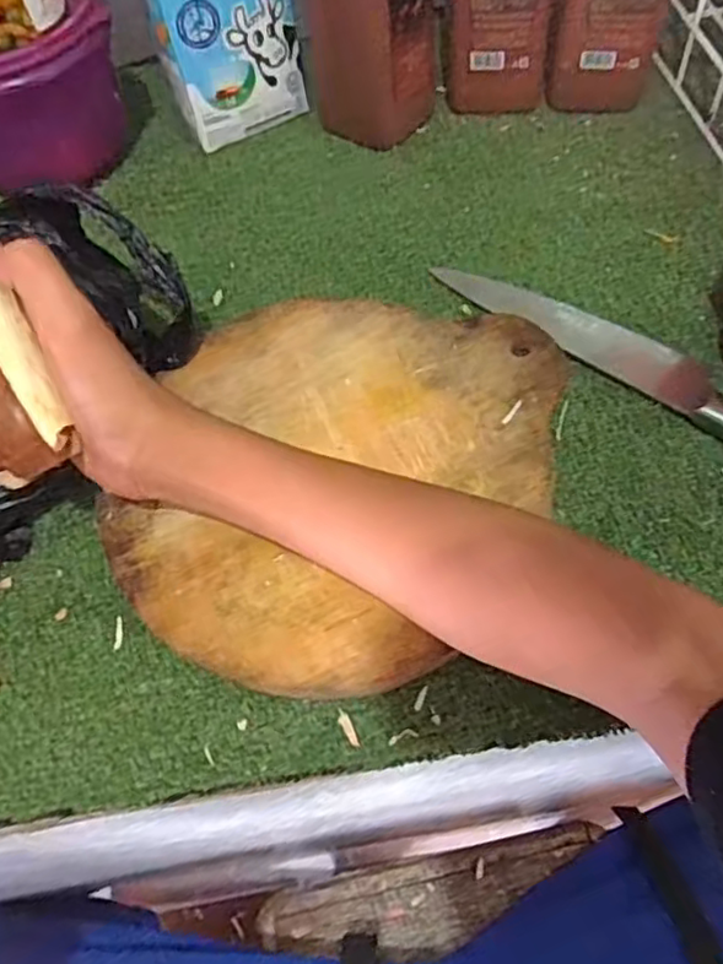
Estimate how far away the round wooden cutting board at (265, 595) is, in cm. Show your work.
Edges: (96, 501), (552, 498)
Real size: about 24.9 cm
Apparent size = sqrt((552 - 96)^2 + (501 - 498)^2) = 456 px
Focal length: about 750 px
Distance = focal length * real size / apparent size = 750 * 24.9 / 456 = 41.0 cm
